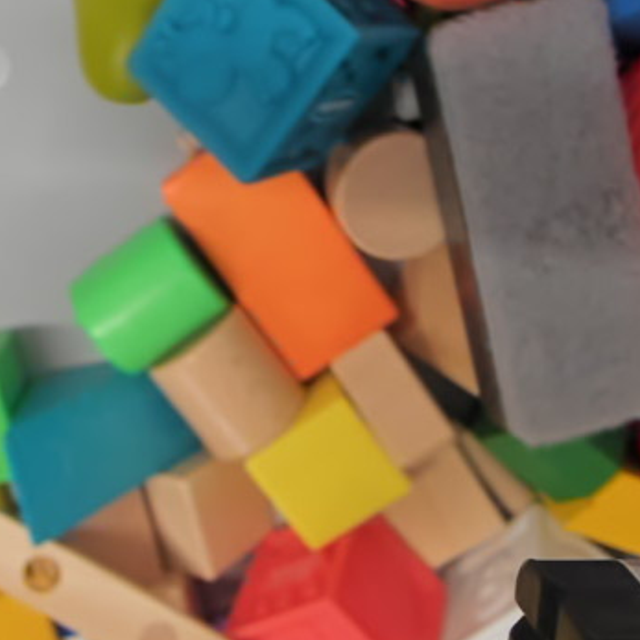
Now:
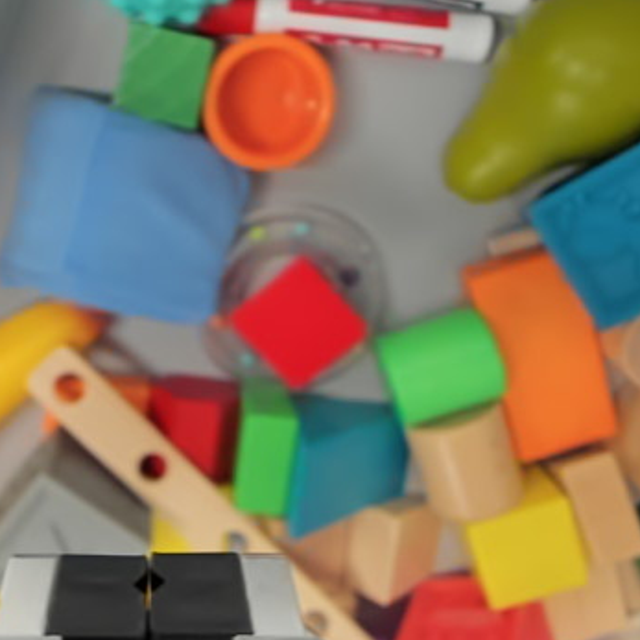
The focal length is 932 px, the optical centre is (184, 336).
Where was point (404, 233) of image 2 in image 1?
[83, 155]
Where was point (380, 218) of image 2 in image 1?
[49, 147]
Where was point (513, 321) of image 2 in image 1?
[225, 219]
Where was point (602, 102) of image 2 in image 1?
out of view
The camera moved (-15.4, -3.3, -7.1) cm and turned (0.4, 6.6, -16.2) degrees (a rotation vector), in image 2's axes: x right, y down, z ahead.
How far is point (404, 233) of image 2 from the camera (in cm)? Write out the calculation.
Match in image 1: (83, 155)
Lens distortion: small
With the camera's turn undone = (83, 155) rotated by (-0.4, -6.6, 16.2) degrees = (29, 122)
Shift in x = 29 - 404 = -375 px
Pixels from centre = 29 - 184 = -155 px
Depth = (focal length · move right - pixels from centre · move ahead) / shift = (932 · (-15.4) - (-155) · (-7.1)) / (-375) = (-14352.8 - 1100.5) / (-375) = -15453.3 / (-375) = 41.2 cm
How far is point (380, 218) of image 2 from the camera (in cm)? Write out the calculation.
Match in image 1: (49, 147)
Lens distortion: small
With the camera's turn undone = (49, 147) rotated by (-0.4, -6.6, 16.2) degrees = (-2, 104)
Shift in x = -2 - 380 = -382 px
Pixels from centre = -2 - 184 = -186 px
Depth = (focal length · move right - pixels from centre · move ahead) / shift = (932 · (-15.4) - (-186) · (-7.1)) / (-382) = (-14352.8 - 1320.6) / (-382) = -15673.4 / (-382) = 41.0 cm
